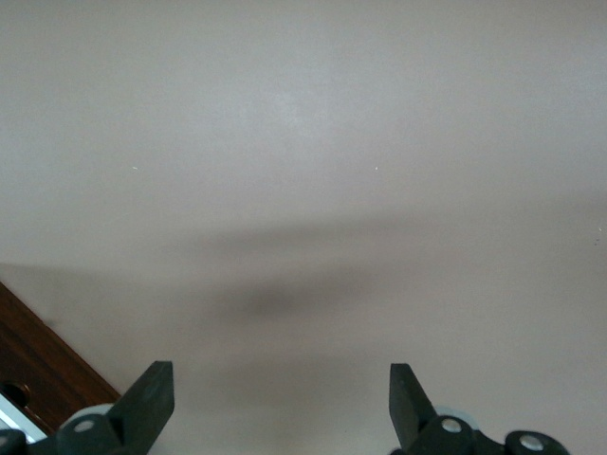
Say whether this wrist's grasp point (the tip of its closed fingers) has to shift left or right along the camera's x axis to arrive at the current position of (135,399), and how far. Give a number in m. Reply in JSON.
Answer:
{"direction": "left", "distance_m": 0.042}

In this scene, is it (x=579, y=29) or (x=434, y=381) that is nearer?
(x=579, y=29)

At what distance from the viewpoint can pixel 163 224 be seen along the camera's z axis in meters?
0.53

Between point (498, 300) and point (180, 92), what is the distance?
558 mm

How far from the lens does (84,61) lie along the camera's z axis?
1.567 feet

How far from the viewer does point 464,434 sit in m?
0.10

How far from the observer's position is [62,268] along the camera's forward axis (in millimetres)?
540

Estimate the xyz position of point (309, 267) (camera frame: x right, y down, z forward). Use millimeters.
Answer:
(5, 52, 550)

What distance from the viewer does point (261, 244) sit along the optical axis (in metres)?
0.54

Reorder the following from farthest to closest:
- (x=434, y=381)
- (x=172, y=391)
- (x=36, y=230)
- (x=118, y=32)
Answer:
(x=434, y=381), (x=36, y=230), (x=118, y=32), (x=172, y=391)

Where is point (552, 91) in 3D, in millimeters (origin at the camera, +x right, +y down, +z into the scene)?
(339, -195, 503)

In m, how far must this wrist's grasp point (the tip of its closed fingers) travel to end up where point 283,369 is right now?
0.46

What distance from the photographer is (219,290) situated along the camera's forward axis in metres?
0.55

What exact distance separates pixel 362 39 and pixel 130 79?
1.022 ft

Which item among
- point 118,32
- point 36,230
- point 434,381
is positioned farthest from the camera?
point 434,381

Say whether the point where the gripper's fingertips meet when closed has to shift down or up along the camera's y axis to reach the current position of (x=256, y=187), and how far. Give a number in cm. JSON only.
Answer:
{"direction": "up", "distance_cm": 11.7}

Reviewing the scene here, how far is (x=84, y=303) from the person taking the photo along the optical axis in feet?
1.81

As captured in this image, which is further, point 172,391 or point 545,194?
point 545,194

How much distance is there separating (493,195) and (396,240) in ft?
0.51

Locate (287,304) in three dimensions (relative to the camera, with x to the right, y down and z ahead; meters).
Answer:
(-0.028, 0.110, 0.563)

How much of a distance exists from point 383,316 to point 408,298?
1.86 inches

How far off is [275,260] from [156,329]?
0.21 meters

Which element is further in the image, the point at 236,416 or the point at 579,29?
the point at 236,416

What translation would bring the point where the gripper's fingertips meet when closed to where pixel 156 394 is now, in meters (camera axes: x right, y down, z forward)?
(-0.041, 0.005, -0.035)

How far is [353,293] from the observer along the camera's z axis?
1.843ft

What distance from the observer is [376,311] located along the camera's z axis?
569mm

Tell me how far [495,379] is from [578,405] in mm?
155
